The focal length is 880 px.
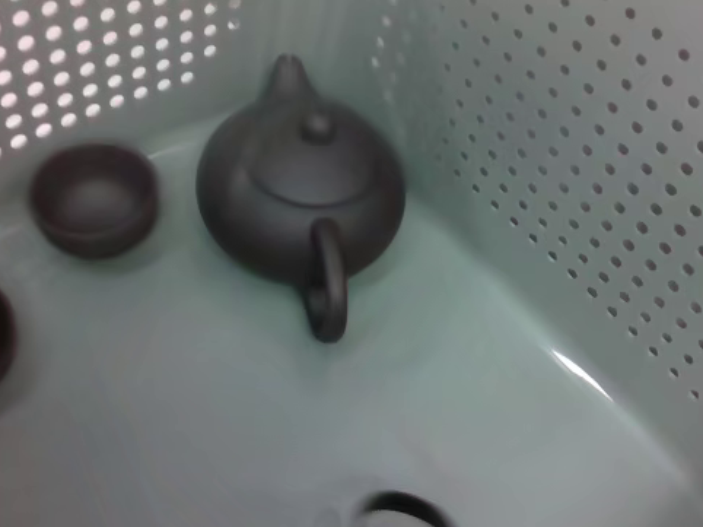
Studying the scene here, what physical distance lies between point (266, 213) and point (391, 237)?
0.176 ft

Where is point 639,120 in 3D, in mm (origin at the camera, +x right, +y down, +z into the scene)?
(91, -45, 281)

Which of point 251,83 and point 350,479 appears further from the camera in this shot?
point 251,83

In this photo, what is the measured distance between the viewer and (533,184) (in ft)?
1.09

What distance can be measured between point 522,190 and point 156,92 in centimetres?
15.0

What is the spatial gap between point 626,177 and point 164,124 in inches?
7.45

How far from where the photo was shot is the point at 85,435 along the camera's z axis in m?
0.31

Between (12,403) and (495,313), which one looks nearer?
(12,403)

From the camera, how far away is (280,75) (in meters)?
0.37

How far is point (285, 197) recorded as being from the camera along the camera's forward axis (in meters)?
0.33

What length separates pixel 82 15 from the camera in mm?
305

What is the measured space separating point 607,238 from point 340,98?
13.8cm

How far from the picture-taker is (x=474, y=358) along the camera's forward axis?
353 millimetres

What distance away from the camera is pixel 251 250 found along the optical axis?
335 millimetres

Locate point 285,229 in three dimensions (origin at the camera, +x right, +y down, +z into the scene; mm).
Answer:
(-25, -13, 330)

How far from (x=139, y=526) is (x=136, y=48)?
0.562ft

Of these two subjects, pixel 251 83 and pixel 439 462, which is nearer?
pixel 439 462

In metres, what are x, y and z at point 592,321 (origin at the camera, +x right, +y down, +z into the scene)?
(0.094, 0.023, 0.345)

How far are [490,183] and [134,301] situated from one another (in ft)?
0.48

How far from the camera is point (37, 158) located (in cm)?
34.1

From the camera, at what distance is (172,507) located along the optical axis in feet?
0.98
